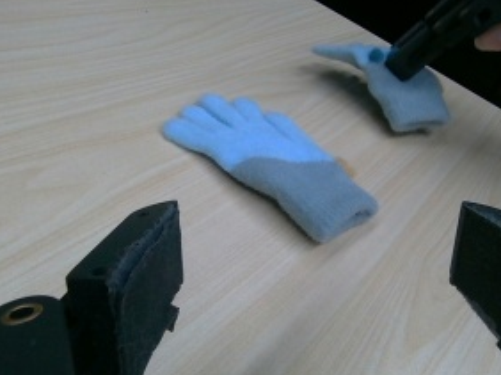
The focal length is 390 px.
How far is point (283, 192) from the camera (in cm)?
20.4
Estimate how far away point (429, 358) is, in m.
0.18
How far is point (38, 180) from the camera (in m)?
0.19
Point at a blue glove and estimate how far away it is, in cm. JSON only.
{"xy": [251, 139], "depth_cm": 23.7}
